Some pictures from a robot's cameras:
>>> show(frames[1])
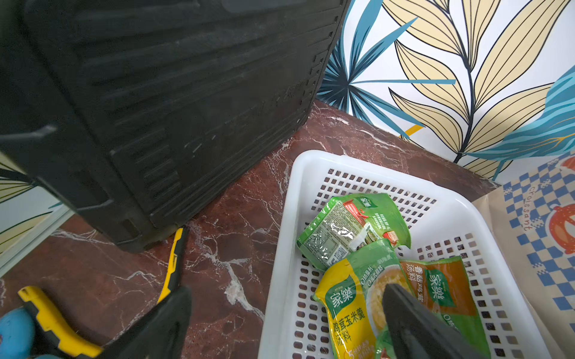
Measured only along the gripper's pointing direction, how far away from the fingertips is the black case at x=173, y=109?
91 mm.
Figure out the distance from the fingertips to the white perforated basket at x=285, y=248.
88 mm.
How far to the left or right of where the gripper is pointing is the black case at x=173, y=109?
Left by 83 mm.
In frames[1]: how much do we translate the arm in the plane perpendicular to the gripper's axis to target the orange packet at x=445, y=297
Right by 205 mm, down by 158 mm.
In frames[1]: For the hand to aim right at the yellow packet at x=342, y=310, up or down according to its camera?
Down.
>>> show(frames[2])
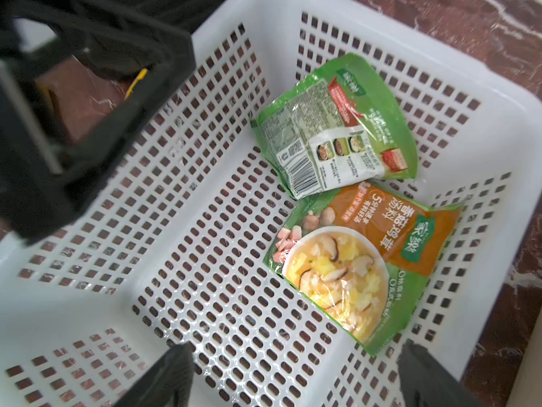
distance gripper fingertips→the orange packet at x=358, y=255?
152 mm.
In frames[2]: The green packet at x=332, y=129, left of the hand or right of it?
Right.
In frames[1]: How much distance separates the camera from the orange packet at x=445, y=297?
260 mm.
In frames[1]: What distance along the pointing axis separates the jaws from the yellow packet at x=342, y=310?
80 mm.
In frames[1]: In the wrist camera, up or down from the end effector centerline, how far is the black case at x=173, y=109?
Up by 64 mm.
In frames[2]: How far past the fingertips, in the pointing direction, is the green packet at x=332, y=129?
197 mm.
